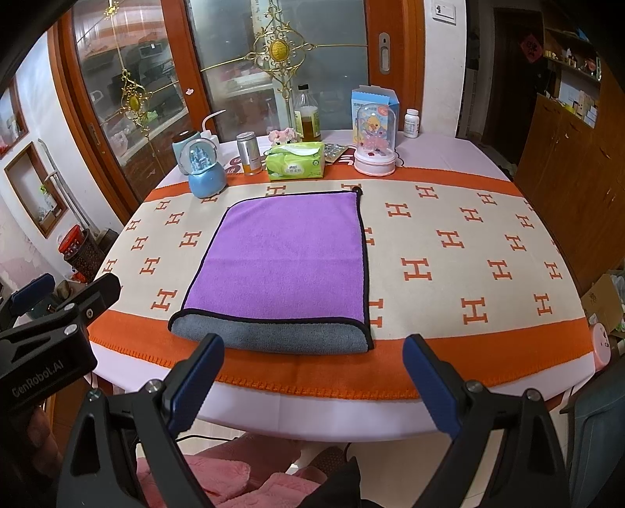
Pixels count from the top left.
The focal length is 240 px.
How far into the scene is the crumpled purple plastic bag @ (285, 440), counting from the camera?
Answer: The camera can't see the crumpled purple plastic bag from here.
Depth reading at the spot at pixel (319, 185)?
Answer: Its depth is about 52.7 cm.
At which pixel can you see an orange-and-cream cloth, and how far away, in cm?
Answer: (468, 250), 37.5 cm
